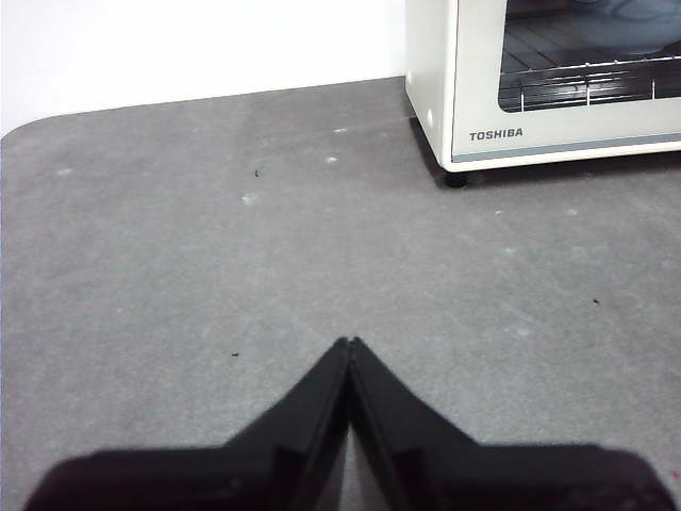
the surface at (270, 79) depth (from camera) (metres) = 0.679
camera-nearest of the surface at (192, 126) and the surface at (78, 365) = surface at (78, 365)
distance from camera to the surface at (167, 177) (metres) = 0.488
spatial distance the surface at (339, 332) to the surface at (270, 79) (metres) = 0.497
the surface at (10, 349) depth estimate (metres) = 0.303
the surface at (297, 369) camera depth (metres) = 0.271
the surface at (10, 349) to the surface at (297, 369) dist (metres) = 0.185
